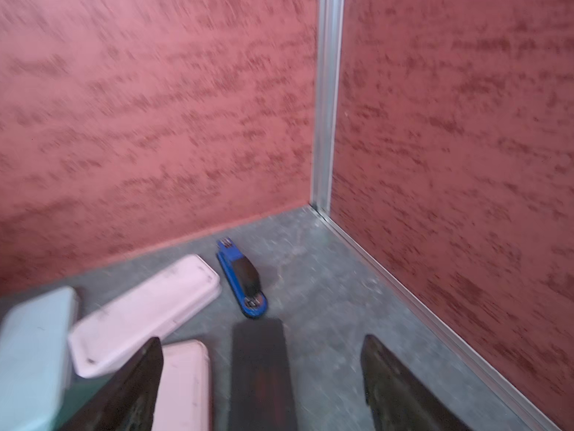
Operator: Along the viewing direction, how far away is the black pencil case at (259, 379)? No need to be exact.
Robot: Approximately 0.28 meters
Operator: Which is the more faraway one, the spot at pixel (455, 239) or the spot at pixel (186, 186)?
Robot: The spot at pixel (186, 186)
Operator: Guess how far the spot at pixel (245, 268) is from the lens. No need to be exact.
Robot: Approximately 0.36 meters
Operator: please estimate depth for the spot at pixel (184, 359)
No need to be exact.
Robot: Approximately 0.28 meters
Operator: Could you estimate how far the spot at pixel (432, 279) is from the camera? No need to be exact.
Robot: Approximately 0.43 meters
